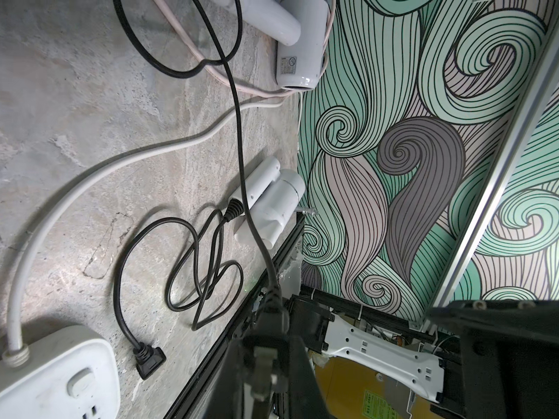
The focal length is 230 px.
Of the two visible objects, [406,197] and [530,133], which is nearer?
[530,133]

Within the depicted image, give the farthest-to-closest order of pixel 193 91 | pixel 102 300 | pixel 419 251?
pixel 419 251, pixel 193 91, pixel 102 300

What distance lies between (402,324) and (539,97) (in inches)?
23.92

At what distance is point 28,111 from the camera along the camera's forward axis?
0.135m

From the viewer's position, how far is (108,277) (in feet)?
0.645

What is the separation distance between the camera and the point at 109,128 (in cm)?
17.9

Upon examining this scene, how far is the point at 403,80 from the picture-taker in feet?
1.662

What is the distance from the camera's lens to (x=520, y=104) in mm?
435

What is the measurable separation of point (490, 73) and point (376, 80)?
18.9 cm

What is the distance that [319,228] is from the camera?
735 mm

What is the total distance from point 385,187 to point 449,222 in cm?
16.1

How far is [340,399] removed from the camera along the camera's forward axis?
1.749ft

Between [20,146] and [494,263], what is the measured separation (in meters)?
0.808

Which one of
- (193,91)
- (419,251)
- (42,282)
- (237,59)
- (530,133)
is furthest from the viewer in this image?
(419,251)

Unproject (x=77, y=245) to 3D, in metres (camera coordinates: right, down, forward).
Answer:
(-0.156, 0.026, 0.171)

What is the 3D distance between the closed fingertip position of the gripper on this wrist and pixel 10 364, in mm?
166

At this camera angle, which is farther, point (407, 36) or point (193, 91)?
point (407, 36)

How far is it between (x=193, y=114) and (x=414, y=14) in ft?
1.532

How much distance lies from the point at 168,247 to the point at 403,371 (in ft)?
1.317

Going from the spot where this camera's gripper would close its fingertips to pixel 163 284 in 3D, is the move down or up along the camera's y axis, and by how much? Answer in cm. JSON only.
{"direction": "down", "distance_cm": 2.7}

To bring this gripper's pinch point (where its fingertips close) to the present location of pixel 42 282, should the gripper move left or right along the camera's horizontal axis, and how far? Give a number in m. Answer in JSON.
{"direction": "left", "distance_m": 0.161}

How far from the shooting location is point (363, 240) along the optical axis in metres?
0.693

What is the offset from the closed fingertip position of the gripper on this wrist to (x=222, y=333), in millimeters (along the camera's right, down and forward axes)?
(-93, 147, 299)

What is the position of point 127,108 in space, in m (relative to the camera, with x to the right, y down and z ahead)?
(-0.127, -0.079, 0.189)

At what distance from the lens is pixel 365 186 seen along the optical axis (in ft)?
2.056

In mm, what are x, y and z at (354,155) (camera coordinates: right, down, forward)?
(187, -127, 606)
